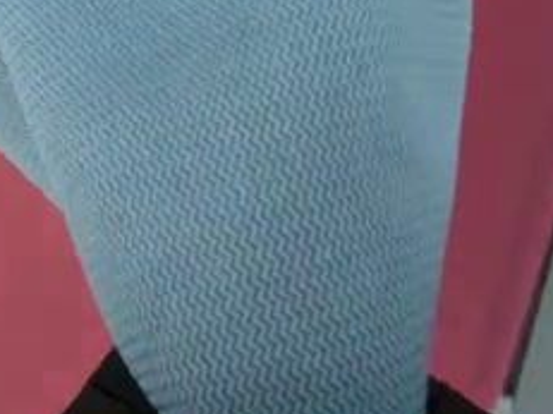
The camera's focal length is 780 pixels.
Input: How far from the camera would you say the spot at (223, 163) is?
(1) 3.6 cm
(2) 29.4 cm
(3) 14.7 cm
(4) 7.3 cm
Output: (4) 7.3 cm
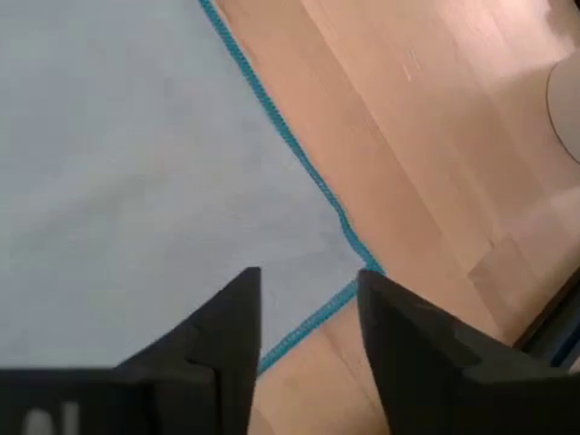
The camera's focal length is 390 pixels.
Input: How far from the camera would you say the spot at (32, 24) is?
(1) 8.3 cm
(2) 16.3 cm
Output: (2) 16.3 cm
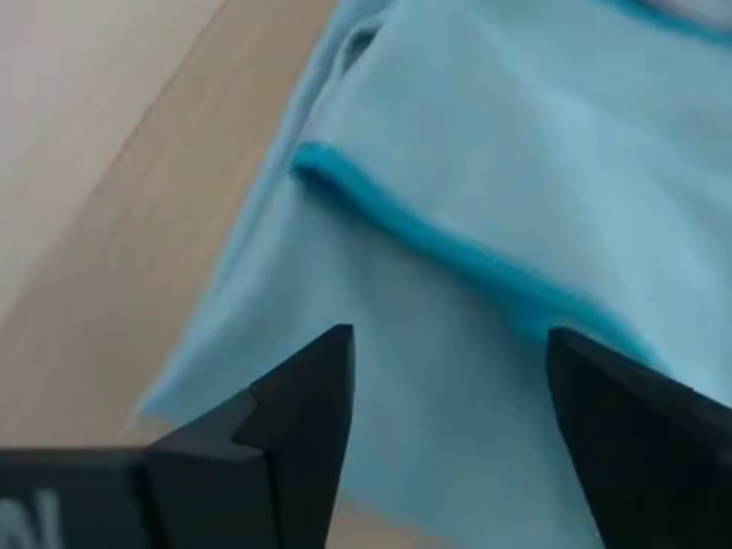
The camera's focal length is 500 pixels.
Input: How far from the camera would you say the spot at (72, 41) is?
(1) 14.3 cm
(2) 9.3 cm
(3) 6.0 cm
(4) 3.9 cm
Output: (1) 14.3 cm
